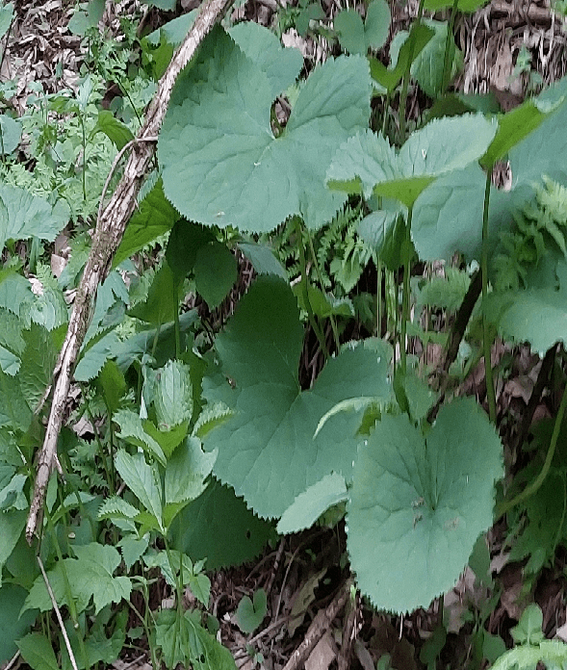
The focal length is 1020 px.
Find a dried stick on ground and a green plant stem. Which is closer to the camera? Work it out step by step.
Dried stick on ground: pixel (319, 628), depth: about 79.3 cm
Green plant stem: pixel (484, 293), depth: about 66.8 cm
Compare the depths: 66.8 < 79.3
Closer to the camera: green plant stem
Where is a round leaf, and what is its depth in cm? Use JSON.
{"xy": [421, 504], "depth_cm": 63.9}
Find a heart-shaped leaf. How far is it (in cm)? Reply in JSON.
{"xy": [281, 402], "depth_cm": 76.5}
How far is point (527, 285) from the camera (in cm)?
67.3
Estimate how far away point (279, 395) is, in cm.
76.7
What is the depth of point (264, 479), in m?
0.73
